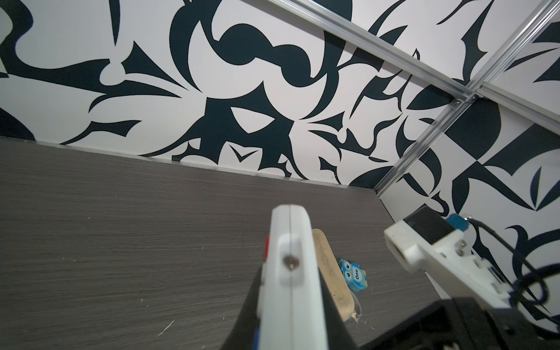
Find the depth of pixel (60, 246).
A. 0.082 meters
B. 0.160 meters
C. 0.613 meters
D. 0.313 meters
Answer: D
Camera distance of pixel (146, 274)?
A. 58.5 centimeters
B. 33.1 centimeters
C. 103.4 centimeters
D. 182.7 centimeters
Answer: B
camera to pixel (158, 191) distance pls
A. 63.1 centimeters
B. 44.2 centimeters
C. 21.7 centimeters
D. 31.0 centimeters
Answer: B
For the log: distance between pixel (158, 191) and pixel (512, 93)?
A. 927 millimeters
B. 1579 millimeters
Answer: A
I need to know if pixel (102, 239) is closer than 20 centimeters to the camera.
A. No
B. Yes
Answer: A
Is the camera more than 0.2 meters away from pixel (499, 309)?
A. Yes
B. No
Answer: B
